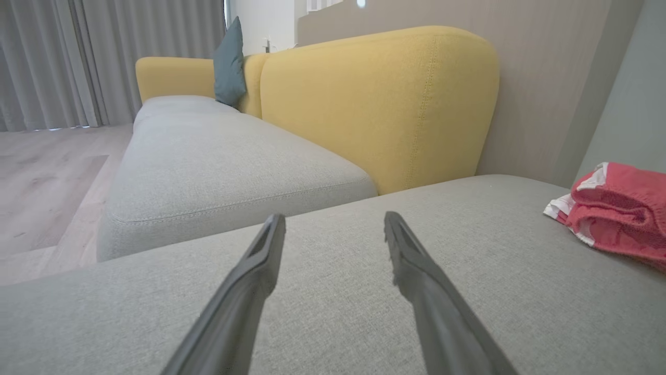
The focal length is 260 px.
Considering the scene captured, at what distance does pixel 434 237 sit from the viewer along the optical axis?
0.29 m

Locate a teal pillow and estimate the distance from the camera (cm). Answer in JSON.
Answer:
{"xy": [229, 62], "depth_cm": 152.8}

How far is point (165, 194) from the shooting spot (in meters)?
0.43

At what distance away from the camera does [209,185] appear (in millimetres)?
468

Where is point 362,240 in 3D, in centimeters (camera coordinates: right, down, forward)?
(3.3, 4.6, 28.0)

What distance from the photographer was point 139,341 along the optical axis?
16.2cm

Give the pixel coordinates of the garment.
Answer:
[618, 214]

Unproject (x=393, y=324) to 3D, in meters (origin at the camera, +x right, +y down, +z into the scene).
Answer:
(0.043, 0.090, 0.181)

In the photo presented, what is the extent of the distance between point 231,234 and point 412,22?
0.95 meters

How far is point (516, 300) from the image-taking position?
0.669 ft

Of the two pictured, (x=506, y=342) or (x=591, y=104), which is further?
(x=591, y=104)

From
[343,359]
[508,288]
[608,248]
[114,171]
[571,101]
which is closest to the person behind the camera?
[343,359]

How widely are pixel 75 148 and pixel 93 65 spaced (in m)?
1.25

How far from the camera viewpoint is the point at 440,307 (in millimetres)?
64

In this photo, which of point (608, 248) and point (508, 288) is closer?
point (508, 288)

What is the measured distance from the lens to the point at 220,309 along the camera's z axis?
6.3cm

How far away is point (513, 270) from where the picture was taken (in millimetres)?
238

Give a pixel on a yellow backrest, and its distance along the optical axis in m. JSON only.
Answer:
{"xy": [379, 104], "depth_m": 0.635}

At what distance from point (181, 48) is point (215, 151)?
3112 millimetres

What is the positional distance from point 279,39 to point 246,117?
3.137 feet
